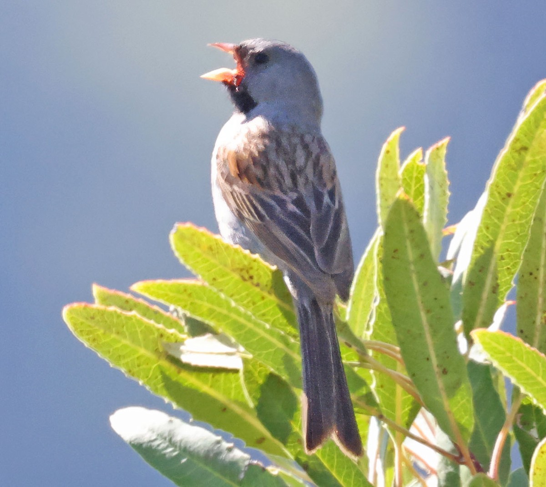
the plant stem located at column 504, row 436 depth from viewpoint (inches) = 10.8
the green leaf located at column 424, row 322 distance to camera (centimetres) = 27.6
